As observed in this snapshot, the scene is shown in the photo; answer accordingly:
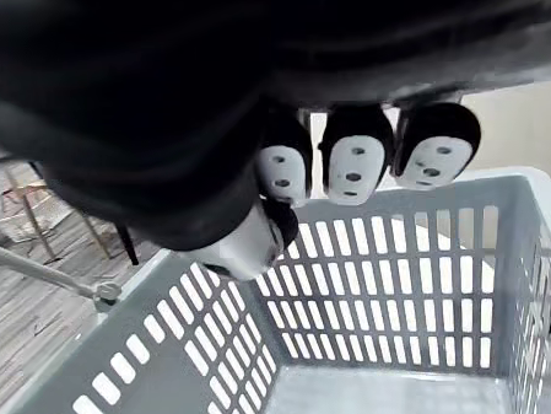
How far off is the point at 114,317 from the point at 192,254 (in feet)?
0.54

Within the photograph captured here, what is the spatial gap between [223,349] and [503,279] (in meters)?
0.22

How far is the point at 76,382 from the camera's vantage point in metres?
0.20

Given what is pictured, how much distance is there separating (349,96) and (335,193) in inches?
1.40

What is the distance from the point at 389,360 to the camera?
1.089 ft

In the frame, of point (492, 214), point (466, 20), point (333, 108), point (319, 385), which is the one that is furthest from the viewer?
point (319, 385)

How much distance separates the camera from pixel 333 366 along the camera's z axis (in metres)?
0.36

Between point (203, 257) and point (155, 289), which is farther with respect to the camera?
point (155, 289)

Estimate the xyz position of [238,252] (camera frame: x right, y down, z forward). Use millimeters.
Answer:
(-9, 11, 90)

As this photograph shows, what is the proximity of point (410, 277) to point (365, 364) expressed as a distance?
10.6 centimetres

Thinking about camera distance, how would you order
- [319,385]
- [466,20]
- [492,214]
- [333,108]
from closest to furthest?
[466,20], [333,108], [492,214], [319,385]

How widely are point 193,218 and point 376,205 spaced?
22.6 centimetres

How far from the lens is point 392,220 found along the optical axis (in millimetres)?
278

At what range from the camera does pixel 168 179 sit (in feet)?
0.20

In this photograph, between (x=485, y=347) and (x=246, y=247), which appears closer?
(x=246, y=247)

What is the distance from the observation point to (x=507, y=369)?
0.29 meters

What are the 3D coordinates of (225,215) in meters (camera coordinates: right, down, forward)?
(-0.010, 0.002, 0.073)

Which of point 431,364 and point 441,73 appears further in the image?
point 431,364

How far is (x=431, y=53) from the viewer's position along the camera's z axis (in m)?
0.06

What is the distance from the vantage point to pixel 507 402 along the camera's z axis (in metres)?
0.28

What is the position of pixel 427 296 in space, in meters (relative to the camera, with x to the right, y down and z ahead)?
(0.124, 0.073, 0.295)

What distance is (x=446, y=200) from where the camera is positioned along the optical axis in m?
0.25
